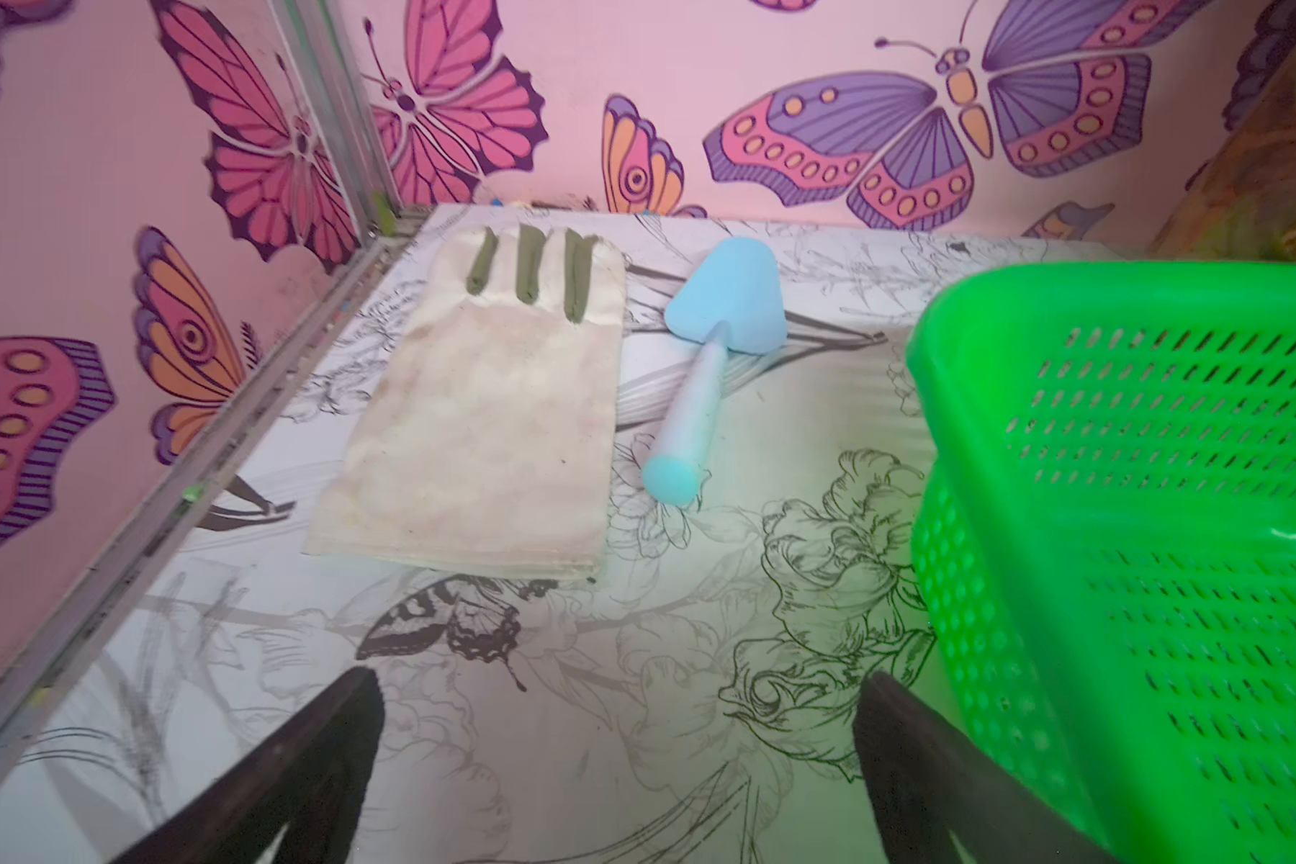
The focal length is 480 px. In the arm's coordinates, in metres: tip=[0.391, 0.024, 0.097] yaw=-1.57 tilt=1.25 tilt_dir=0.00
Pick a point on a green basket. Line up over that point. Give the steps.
Green basket: at (1125, 532)
Where the gripper would land: (623, 787)
Error right in the image ≈ 0.219 m
Error up in the image ≈ 0.084 m
Image right, in the arm's axes = (cos(yaw), sin(yaw)) = (cos(-1.57), sin(-1.57)) = (0.001, -1.000)
Image up, in the arm's axes = (-sin(yaw), cos(yaw)) = (1.000, 0.001)
Move = error right × image right + error up × image up = 0.219 × (0.001, -1.000) + 0.084 × (1.000, 0.001) = (0.084, -0.219) m
Target = tip + move = (0.391, 0.024) + (0.084, -0.219) = (0.475, -0.195) m
Length of the move = √(0.084² + (-0.219)²) = 0.235 m
Lined up before the move (within 0.02 m)? 0.235 ≥ 0.02, so no
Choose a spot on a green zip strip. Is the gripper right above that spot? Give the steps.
Green zip strip: at (477, 280)
Where the gripper would land: (623, 787)
Error right in the image ≈ -0.092 m
Error up in the image ≈ 0.251 m
Image right, in the arm's axes = (cos(yaw), sin(yaw)) = (cos(-1.57), sin(-1.57)) = (0.001, -1.000)
Image up, in the arm's axes = (-sin(yaw), cos(yaw)) = (1.000, 0.001)
Move = error right × image right + error up × image up = -0.092 × (0.001, -1.000) + 0.251 × (1.000, 0.001) = (0.251, 0.092) m
Target = tip + move = (0.391, 0.024) + (0.251, 0.092) = (0.642, 0.116) m
Length of the move = √(0.251² + 0.092²) = 0.267 m
Lined up (within 0.02 m)? 0.267 ≥ 0.02, so no
